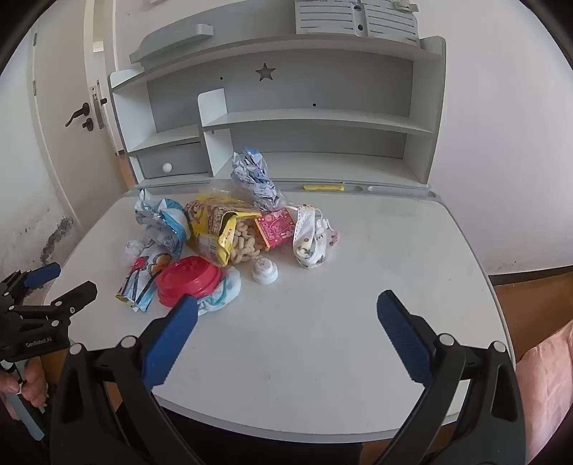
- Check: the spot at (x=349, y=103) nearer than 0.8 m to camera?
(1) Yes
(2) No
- 1
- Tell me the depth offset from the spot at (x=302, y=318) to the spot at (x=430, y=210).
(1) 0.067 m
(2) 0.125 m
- 2
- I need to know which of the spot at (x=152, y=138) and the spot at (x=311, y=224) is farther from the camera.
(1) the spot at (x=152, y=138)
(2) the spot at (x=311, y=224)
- 1
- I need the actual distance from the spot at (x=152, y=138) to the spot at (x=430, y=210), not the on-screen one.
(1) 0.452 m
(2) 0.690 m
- 2
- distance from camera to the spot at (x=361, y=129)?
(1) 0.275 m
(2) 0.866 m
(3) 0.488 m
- 3
